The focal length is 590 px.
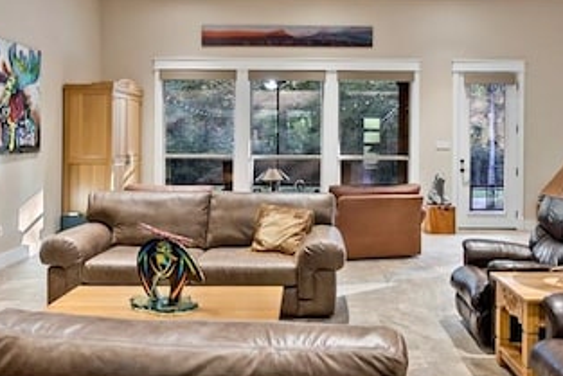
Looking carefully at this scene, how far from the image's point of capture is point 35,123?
21.3 ft

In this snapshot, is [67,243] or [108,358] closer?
[108,358]

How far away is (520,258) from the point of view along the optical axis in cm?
394

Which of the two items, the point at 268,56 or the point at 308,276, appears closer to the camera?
the point at 308,276

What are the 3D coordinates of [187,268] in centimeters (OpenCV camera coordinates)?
(-46, 40, 302)

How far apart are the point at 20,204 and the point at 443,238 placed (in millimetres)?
4979

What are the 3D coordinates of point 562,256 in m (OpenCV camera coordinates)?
(1.79, 0.43, 3.69)

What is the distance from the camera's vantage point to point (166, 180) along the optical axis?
8.64 metres

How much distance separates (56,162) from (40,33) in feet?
4.99

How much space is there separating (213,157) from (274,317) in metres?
5.85

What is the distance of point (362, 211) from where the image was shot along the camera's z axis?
6.16 m

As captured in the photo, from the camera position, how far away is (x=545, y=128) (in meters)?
8.13

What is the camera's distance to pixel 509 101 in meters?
8.26

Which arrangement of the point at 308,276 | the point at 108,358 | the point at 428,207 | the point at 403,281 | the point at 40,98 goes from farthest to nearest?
the point at 428,207 → the point at 40,98 → the point at 403,281 → the point at 308,276 → the point at 108,358

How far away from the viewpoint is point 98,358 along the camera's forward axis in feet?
4.73

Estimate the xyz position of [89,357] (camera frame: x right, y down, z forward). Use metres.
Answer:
(-0.44, 0.39, 1.45)

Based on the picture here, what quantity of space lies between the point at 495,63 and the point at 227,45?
379 cm

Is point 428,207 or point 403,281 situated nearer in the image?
point 403,281

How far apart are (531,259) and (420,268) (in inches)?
79.9

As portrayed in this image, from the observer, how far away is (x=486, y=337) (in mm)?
3748

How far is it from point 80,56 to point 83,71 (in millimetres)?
213

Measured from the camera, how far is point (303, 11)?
8179 millimetres

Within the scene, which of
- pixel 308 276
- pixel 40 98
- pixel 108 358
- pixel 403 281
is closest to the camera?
pixel 108 358
